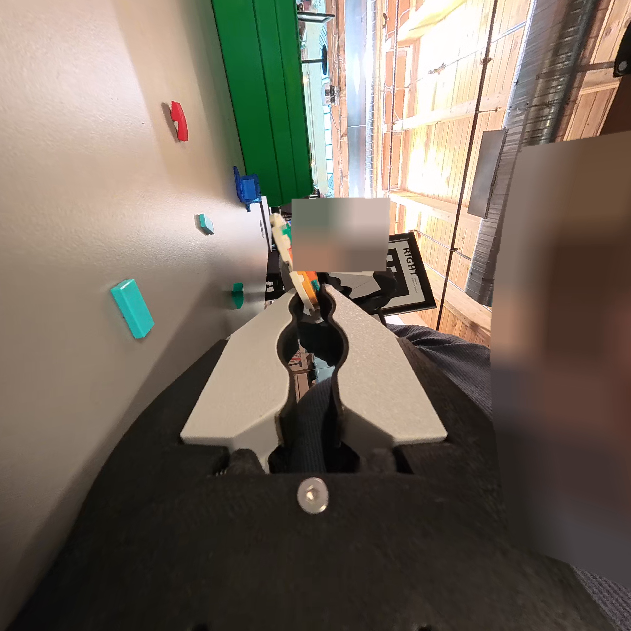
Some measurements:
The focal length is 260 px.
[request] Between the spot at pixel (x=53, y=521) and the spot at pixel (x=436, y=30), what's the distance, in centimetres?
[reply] around 614.0 centimetres
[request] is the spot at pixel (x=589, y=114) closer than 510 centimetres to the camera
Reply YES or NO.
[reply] YES
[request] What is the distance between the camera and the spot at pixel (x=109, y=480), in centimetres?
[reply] around 5.6 centimetres
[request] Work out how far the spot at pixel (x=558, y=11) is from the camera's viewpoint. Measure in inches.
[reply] around 64.2 inches
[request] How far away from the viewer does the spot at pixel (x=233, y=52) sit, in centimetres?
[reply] around 34.4 centimetres
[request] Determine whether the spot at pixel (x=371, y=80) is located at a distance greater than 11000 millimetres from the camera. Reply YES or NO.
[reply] NO
